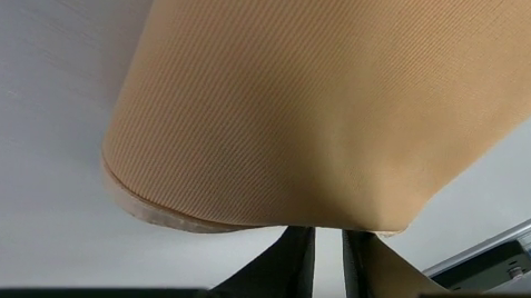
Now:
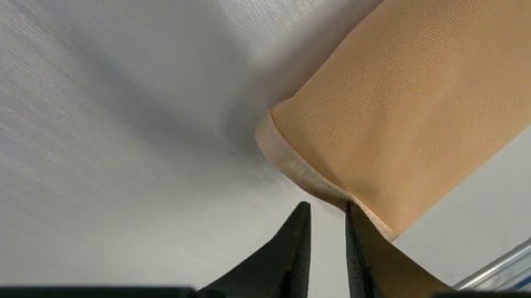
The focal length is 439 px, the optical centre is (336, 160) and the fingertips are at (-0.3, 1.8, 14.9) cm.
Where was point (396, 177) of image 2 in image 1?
[367, 180]
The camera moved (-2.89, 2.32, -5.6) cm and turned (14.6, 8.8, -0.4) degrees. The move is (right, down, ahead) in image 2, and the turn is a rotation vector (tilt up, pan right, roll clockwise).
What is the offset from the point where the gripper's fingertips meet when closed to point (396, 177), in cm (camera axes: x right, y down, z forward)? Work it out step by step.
In image 1: (367, 180)
Lens distortion: small
Corrected for the turn = (367, 180) rotated by (-14.6, -8.8, 0.4) degrees = (298, 296)
Shift in y = 296 − 177 = 119 px
Pixels from centre = 296 − 160 = 136 px
Depth = (focal length × move down − pixels from centre × move ahead) / shift = (439 × 2.32 − 136 × (-5.6)) / 119 = (1018.48 − (-761.6)) / 119 = 1780.08 / 119 = 15.0 cm
Right of the camera = (x − centre x) × depth / focal length = (396 − 336) × 15.0 / 439 = 2.1 cm
Down from the camera = (y − centre y) × depth / focal length = (177 − 160) × 15.0 / 439 = 0.6 cm
From the fingertips = (right, down, depth) − fingertips = (2.1, 0.6, 15.0) − (-0.3, 1.8, 14.9) = (2.4, -1.2, 0.1) cm
If I closed now, would that point be between the fingertips? maybe
